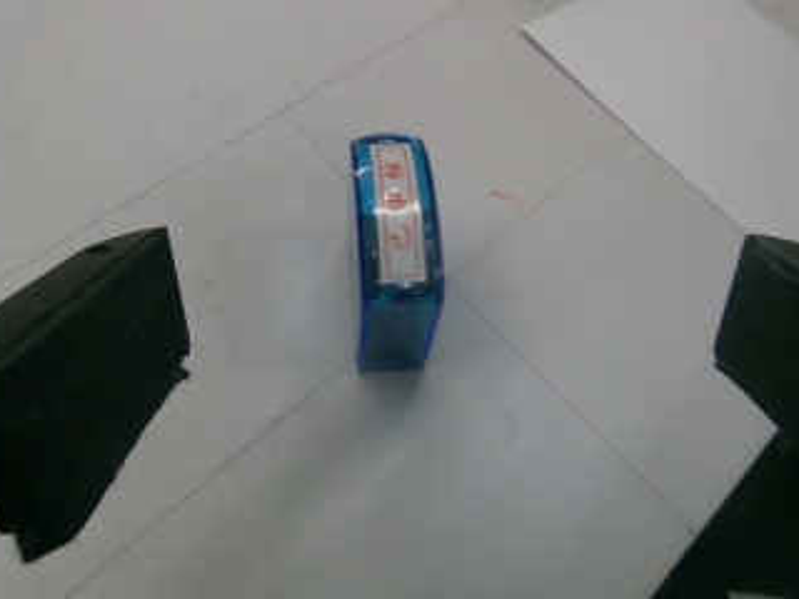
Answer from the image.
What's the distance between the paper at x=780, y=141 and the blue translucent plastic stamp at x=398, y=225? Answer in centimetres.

18.9 centimetres

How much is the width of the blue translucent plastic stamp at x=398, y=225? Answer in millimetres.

19 millimetres

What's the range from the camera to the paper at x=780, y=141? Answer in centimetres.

22.1 centimetres

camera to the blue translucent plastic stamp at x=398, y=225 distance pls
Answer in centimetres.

12.4 centimetres

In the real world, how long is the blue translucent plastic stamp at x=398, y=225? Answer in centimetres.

6.6 centimetres

